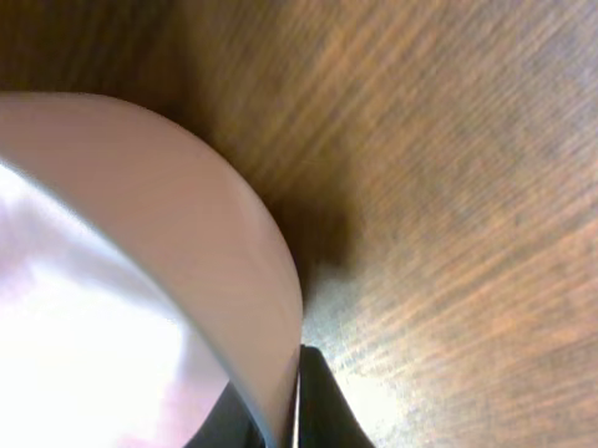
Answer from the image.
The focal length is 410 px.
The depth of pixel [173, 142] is 7.8 centimeters.
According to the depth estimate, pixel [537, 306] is 8.8 centimeters from the camera.
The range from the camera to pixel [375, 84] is 7.5 centimeters.
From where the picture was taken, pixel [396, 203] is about 8.6 centimeters away.
